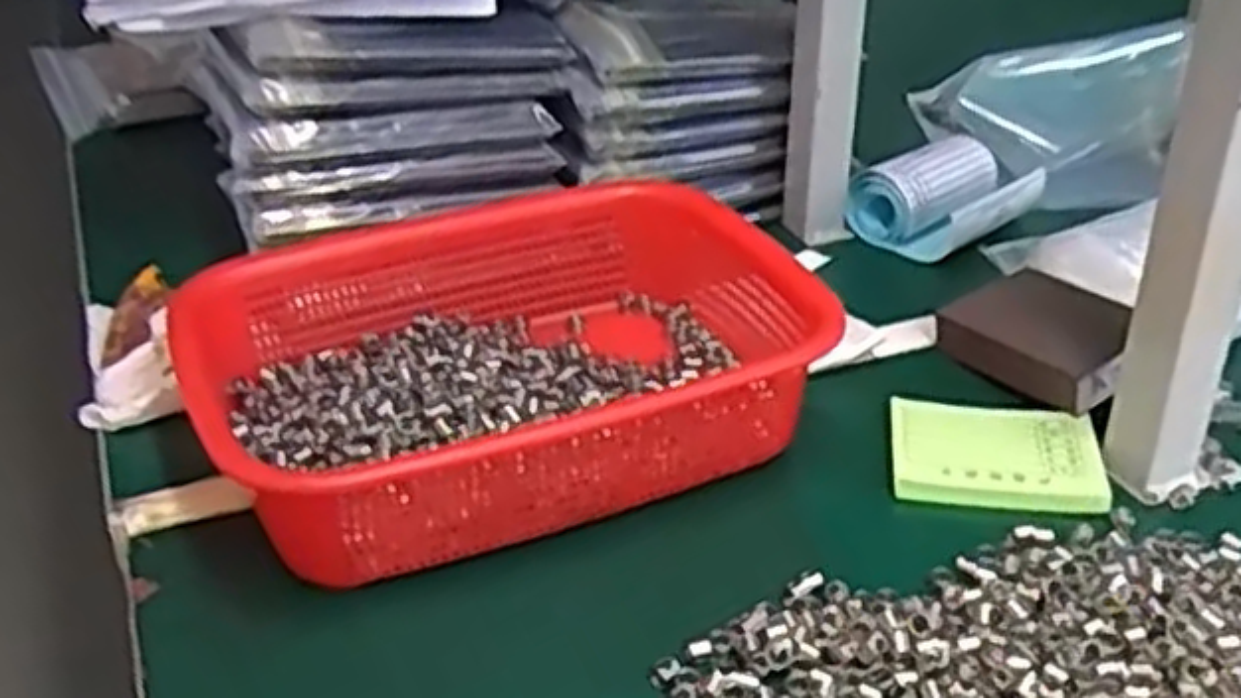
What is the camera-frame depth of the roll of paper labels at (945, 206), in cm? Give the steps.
Edge pixels: (862, 241), (1045, 169)
Physical span across the view ≈ 12.7 cm
Span in the image = √((1045 - 862)² + (241 - 169)²) = 197 px
Focal length ≈ 1270 px
Distance from the camera = focal length · physical span / span in the image = 1270 · 12.7 / 197 = 81.9 cm
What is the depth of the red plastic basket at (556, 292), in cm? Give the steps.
Edge pixels: (202, 445), (830, 287)
Physical span across the view ≈ 31.2 cm
Span in the image = √((830 - 202)² + (445 - 287)²) = 648 px
Distance from the camera = focal length · physical span / span in the image = 1270 · 31.2 / 648 = 61.1 cm
